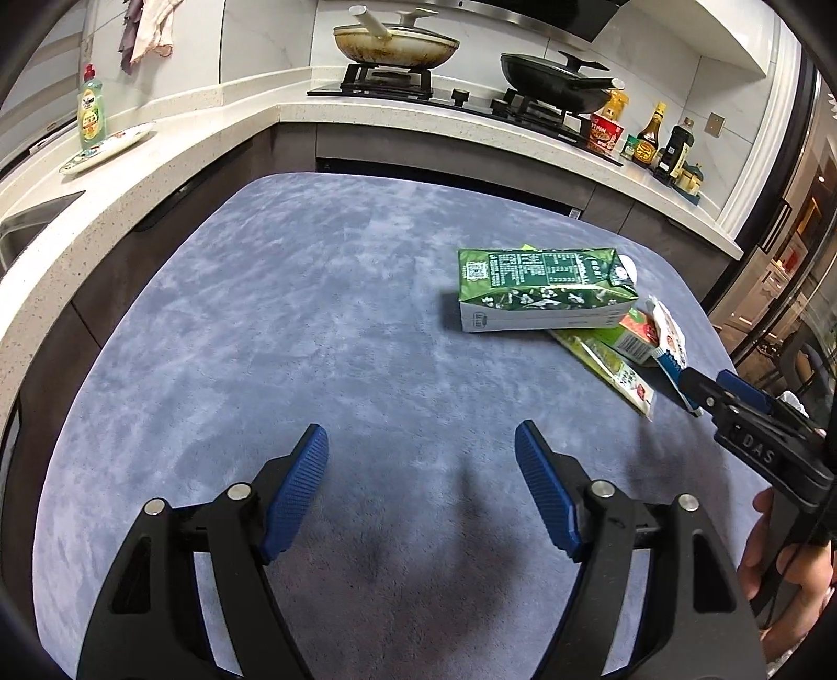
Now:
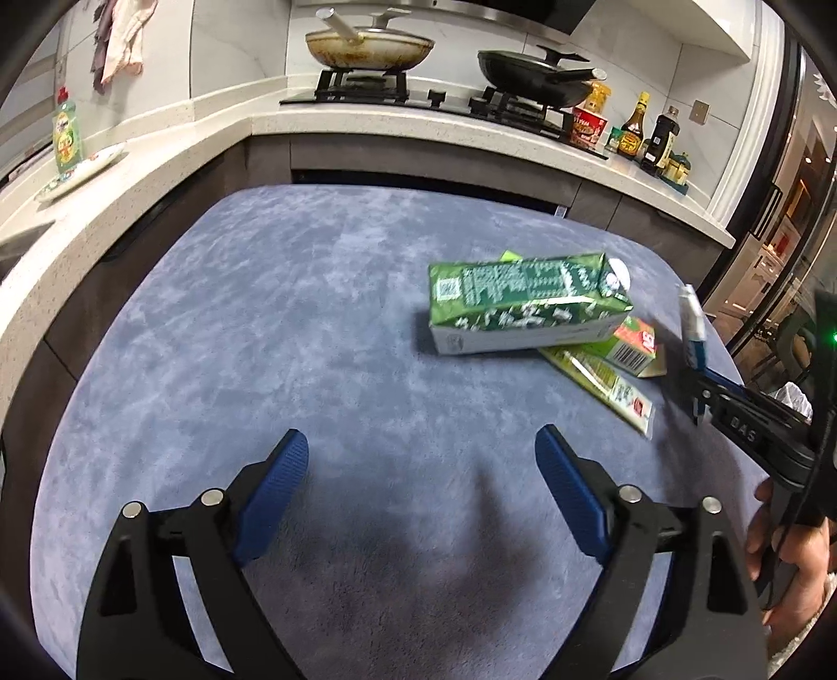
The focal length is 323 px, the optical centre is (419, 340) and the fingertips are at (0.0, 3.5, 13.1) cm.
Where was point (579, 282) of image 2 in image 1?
[591, 272]
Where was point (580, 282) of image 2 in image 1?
[592, 272]
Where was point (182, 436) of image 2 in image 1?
[216, 393]
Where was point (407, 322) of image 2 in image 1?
[434, 301]
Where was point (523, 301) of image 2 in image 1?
[542, 285]
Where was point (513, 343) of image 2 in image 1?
[531, 324]
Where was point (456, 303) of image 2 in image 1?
[483, 283]
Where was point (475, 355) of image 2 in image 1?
[495, 333]
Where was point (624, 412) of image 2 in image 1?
[628, 396]
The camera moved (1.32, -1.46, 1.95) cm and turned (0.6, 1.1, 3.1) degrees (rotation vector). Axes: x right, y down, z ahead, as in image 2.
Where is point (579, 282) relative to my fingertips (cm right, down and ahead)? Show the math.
In image 1: (591, 272)
Lens distortion: too large to triangulate
Depth ≈ 16.6 cm
Right of the camera ≈ 9.1 cm
Down from the camera ≈ -3.3 cm
From the fingertips = (right, down, depth) - fingertips = (9.1, -3.3, 16.6) - (0.0, 3.5, 13.1) = (9.1, -6.8, 3.5) cm
If I closed now, would that point be between the fingertips? no
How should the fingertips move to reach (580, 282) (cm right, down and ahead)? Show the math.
In image 1: (592, 272)
Lens distortion: too large to triangulate
Depth ≈ 16.6 cm
Right of the camera ≈ 9.2 cm
Down from the camera ≈ -3.3 cm
From the fingertips = (right, down, depth) - fingertips = (9.2, -3.3, 16.6) - (0.0, 3.5, 13.1) = (9.2, -6.8, 3.5) cm
If I closed now, would that point be between the fingertips? no
